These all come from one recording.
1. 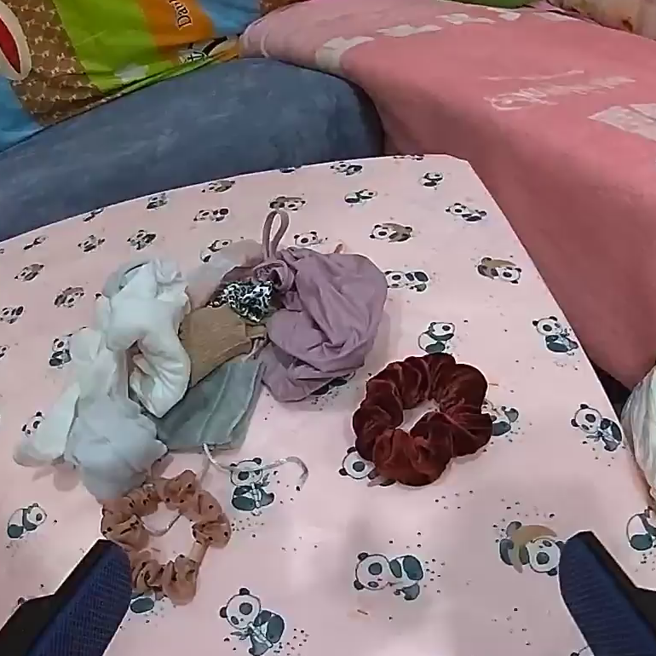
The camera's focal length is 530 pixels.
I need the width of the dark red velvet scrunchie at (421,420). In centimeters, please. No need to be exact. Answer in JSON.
{"value_cm": 9}

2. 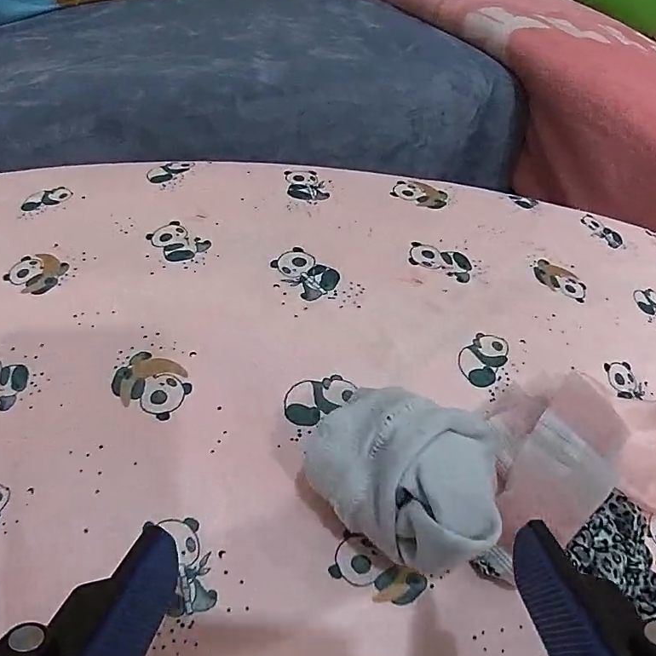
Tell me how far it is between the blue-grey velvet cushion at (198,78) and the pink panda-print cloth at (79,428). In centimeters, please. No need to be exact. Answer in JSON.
{"value_cm": 35}

